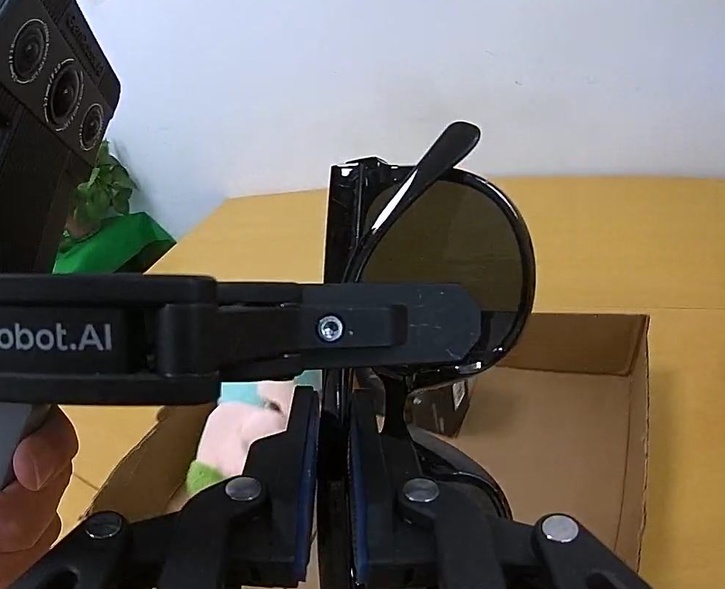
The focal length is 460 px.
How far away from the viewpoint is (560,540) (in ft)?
0.208

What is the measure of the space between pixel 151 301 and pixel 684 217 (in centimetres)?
83.7

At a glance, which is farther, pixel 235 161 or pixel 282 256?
pixel 235 161

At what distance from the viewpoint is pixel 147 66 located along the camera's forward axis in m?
1.012

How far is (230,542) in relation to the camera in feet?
0.214

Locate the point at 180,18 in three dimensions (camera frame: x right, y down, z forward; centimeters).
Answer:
(-43.7, -67.7, 90.1)

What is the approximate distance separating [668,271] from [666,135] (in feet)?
1.414

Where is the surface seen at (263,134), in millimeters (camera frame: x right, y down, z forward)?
(-244, -401, 1071)

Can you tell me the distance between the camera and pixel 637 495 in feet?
0.848

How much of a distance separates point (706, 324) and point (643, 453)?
277 mm

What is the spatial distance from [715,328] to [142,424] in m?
0.756

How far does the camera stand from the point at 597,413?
389mm

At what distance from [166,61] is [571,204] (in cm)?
101.9

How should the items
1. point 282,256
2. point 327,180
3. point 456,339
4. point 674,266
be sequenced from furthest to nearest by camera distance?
point 327,180 → point 282,256 → point 674,266 → point 456,339

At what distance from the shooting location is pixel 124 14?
0.919 m

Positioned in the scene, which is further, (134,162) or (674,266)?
(134,162)

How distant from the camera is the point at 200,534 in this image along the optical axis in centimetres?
6.3

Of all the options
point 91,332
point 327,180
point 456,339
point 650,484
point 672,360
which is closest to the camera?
point 91,332

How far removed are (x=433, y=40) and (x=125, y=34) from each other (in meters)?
0.822

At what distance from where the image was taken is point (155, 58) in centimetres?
99.1

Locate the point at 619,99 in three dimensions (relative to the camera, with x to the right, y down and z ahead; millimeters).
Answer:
(535, -390, 764)

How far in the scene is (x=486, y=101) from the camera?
2.842 feet
